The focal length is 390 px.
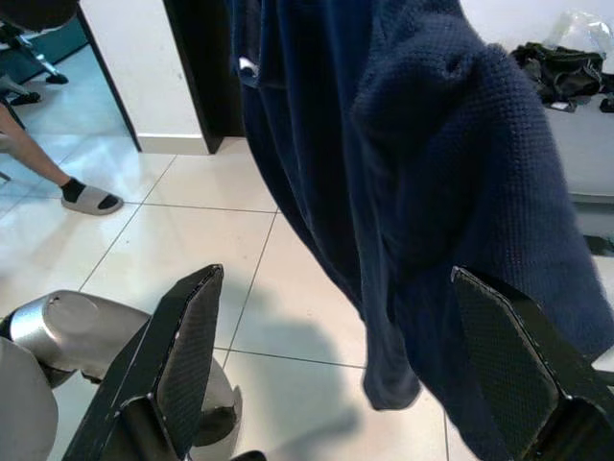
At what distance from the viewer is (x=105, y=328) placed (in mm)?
424

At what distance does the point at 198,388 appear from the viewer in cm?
8.6

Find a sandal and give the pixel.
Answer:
[87, 197]

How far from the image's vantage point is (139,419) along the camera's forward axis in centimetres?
6.6

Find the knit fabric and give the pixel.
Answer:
[422, 163]

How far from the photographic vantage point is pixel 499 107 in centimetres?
9.0

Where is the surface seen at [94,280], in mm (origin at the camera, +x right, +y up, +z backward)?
(-635, -164, -1162)

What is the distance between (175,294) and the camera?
0.093 meters

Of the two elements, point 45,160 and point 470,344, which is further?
point 45,160

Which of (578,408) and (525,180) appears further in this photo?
(525,180)

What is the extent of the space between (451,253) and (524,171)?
36mm

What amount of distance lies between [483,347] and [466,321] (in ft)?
0.034

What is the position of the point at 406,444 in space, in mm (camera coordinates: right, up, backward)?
(215, -470, -835)

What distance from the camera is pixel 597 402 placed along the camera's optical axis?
0.065 meters

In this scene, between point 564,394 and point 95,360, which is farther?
point 95,360

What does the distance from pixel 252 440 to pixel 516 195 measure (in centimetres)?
91.4

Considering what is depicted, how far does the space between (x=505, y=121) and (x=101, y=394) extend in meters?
0.102

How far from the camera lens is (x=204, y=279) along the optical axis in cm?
9.8

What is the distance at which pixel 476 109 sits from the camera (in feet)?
0.307
